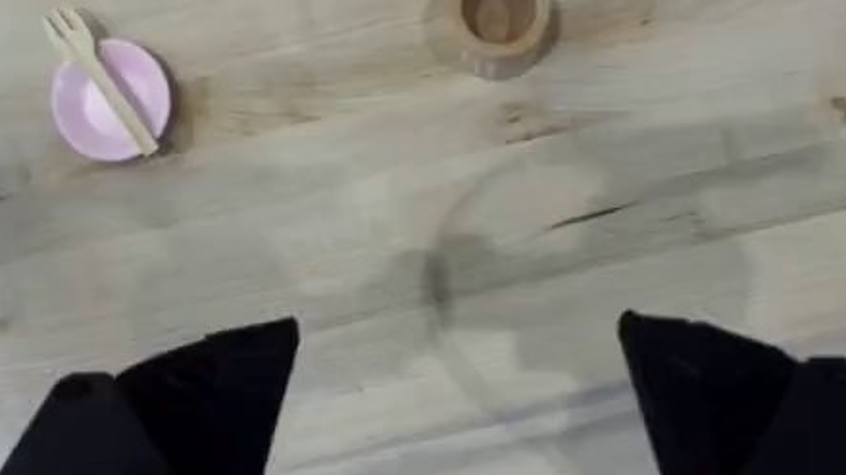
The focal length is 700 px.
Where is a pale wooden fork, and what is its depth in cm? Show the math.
Location: (66, 25)
Endpoints: (55, 11), (151, 155)
Apparent span = √((151 - 55)² + (155 - 11)²) = 173 px
Actual span ≈ 11.9 cm
Distance from the camera = focal length · actual span / apparent span = 700 · 11.9 / 173 = 48.2 cm
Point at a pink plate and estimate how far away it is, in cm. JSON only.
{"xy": [87, 122], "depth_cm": 46.8}
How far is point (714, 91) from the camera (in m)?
0.451
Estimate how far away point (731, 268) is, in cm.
45.6
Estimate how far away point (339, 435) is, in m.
0.474
